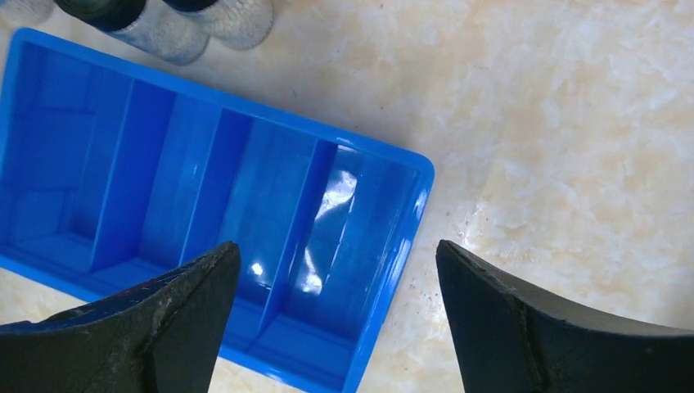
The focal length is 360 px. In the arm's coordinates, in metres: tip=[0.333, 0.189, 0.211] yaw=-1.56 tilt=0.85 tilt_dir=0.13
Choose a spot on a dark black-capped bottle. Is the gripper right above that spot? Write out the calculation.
Dark black-capped bottle: pixel (141, 22)
Spot straight below the gripper: (368, 215)
Gap right in the image: about -0.167 m
Gap up in the image: about 0.151 m
Image right, in the arm's axes = (cos(yaw), sin(yaw)) = (cos(-1.56), sin(-1.56)) = (0.011, -1.000)
Image up, in the arm's axes = (-sin(yaw), cos(yaw)) = (1.000, 0.011)
Move = gap right * image right + gap up * image up = -0.167 * (0.011, -1.000) + 0.151 * (1.000, 0.011) = (0.149, 0.169) m
New position = tip + move = (0.333, 0.189) + (0.149, 0.169) = (0.482, 0.358) m
Distance to move = sqrt(0.149^2 + 0.169^2) = 0.225 m
Lined up (within 0.02 m)? 0.225 >= 0.02, so no
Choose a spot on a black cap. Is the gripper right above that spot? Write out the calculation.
Black cap: pixel (111, 16)
Spot straight below the gripper: (368, 215)
Gap right in the image: about -0.177 m
Gap up in the image: about 0.148 m
Image right, in the arm's axes = (cos(yaw), sin(yaw)) = (cos(-1.56), sin(-1.56)) = (0.011, -1.000)
Image up, in the arm's axes = (-sin(yaw), cos(yaw)) = (1.000, 0.011)
Move = gap right * image right + gap up * image up = -0.177 * (0.011, -1.000) + 0.148 * (1.000, 0.011) = (0.146, 0.179) m
New position = tip + move = (0.333, 0.189) + (0.146, 0.179) = (0.479, 0.368) m
Distance to move = sqrt(0.146^2 + 0.179^2) = 0.231 m
Lined up (within 0.02 m)? 0.231 >= 0.02, so no
